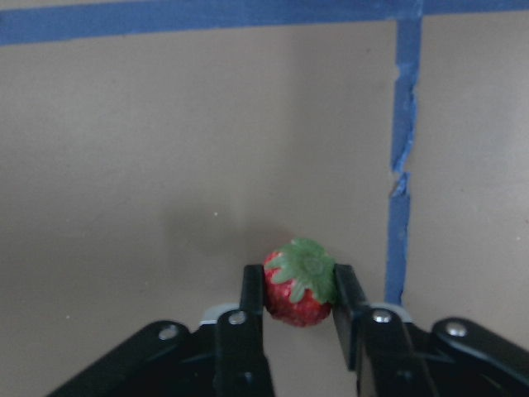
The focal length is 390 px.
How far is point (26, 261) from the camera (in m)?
0.14
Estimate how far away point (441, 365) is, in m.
0.10
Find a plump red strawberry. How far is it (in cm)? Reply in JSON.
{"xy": [300, 268], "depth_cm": 14.1}
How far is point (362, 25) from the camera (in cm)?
13.8
